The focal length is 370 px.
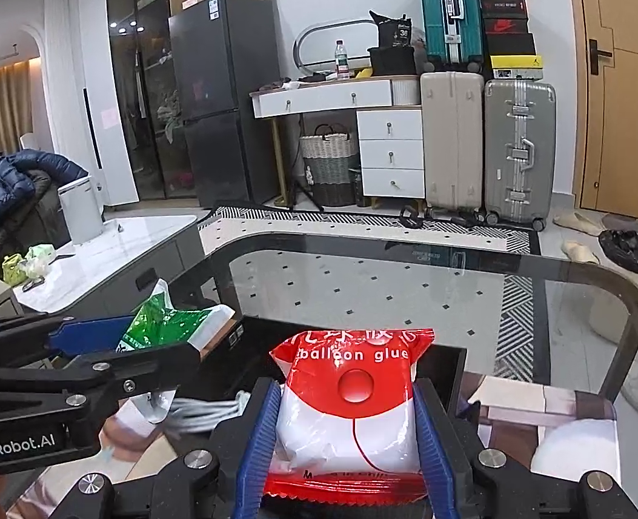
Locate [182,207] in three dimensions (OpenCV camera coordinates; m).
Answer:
(-1.044, -0.414, 2.695)

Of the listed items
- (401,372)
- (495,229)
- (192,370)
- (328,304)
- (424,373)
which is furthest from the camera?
(495,229)

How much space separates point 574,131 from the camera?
1712 mm

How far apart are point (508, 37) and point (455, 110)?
1.644 ft

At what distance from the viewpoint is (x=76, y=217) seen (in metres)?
1.17

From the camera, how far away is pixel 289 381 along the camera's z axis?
118 millimetres

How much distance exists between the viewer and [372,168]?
1955mm

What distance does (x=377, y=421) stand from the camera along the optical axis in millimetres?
103

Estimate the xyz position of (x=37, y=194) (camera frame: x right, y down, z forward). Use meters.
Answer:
(-1.356, -0.348, 1.393)

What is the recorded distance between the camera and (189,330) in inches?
6.51

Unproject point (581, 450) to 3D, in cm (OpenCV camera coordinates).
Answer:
(19.8, 14.0, 20.1)

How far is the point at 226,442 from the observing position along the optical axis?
81 millimetres

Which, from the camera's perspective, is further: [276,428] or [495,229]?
[495,229]

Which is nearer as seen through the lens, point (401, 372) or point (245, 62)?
point (401, 372)

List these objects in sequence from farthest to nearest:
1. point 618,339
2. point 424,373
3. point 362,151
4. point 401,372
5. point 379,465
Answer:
point 362,151 → point 618,339 → point 424,373 → point 401,372 → point 379,465

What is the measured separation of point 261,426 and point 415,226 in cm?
180.1

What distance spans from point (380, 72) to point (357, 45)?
41.1cm

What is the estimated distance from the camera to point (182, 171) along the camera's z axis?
2633 millimetres

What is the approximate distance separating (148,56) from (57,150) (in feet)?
4.92

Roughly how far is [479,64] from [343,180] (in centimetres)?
100.8

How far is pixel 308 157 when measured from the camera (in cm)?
220.1

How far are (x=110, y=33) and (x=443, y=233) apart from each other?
2994 millimetres

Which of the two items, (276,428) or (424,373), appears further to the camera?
(424,373)
